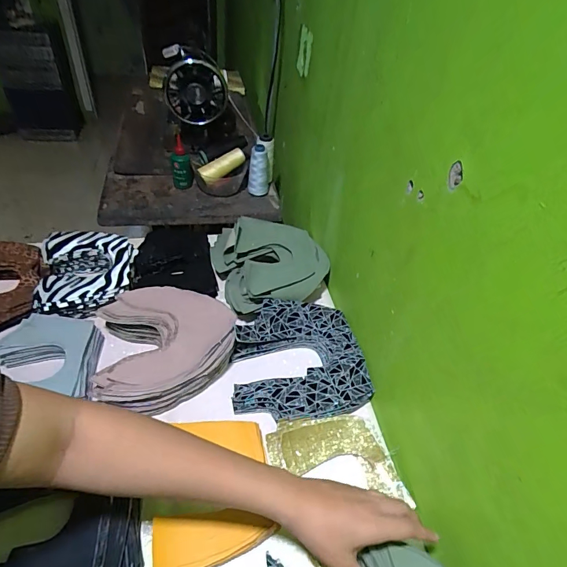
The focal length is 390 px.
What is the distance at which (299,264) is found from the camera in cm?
65.2

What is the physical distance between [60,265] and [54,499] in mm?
363

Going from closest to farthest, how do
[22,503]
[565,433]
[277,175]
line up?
[565,433] < [22,503] < [277,175]

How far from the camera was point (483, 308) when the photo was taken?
31.9cm

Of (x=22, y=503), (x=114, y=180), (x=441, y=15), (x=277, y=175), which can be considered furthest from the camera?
(x=277, y=175)

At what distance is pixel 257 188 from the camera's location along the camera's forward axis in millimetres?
892

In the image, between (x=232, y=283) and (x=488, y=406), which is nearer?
(x=488, y=406)

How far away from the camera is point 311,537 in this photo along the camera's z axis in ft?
1.106

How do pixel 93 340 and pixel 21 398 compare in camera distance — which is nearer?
pixel 21 398

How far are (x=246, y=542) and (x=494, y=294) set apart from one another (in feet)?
1.124

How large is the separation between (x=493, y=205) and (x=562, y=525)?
0.228 m

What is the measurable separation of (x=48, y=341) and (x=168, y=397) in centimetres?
18.9

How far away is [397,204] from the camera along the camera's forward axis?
0.447 m

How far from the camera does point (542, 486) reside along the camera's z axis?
0.272 metres

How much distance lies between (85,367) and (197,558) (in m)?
0.276

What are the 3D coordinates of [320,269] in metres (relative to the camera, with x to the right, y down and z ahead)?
(0.062, -0.023, 0.657)

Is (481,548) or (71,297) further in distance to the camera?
(71,297)

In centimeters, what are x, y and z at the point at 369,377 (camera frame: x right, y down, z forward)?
(12.1, 13.2, 54.6)

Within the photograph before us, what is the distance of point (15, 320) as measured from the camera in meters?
0.569

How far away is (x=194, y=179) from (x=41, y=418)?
2.284 feet

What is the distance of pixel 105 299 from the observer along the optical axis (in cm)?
59.9

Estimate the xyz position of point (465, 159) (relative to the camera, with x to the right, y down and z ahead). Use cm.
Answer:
(15.4, -10.5, 32.9)

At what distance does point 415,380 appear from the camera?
439mm
